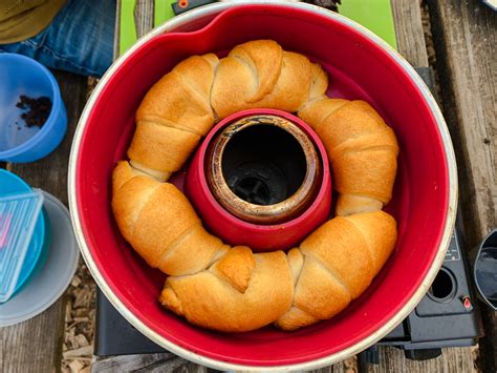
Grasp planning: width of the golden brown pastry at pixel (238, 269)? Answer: Maybe 20 cm.
